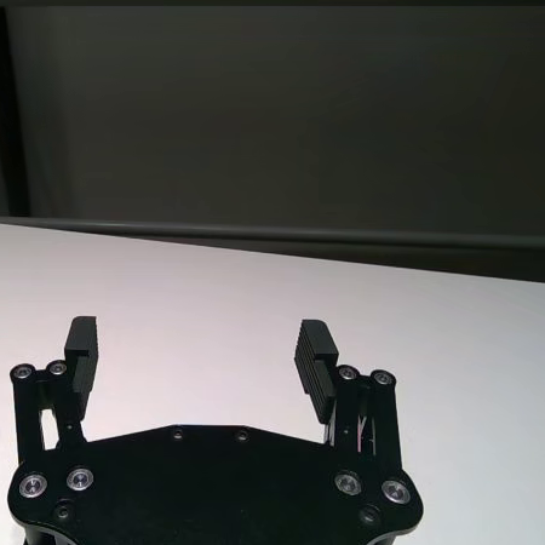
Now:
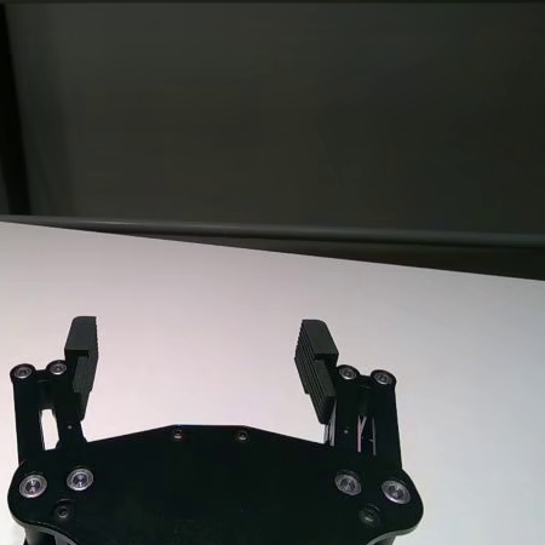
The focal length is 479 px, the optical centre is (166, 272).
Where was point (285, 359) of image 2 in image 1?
[285, 359]
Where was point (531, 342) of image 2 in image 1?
[529, 343]
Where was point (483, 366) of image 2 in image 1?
[482, 367]
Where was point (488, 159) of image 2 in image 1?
[487, 160]
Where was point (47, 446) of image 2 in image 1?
[47, 446]
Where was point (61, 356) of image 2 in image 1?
[61, 356]
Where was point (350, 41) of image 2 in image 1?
[349, 44]
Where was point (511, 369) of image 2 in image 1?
[510, 371]
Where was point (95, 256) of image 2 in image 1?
[95, 258]
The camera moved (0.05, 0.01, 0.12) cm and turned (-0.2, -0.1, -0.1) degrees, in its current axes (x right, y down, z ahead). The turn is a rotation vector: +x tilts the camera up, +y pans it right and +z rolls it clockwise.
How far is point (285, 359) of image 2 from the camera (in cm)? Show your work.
Match in image 1: (285, 359)
Lens distortion: small
Corrected for the turn = (285, 359) rotated by (0.2, 0.1, 0.1) degrees = (286, 358)
Disparity in x = 286 - 285 = 1 px, too small to triangulate
Depth ≈ 32.6 cm
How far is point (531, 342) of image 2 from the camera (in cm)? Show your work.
Match in image 1: (529, 343)
Lens distortion: too large to triangulate
Depth ≈ 33.9 cm
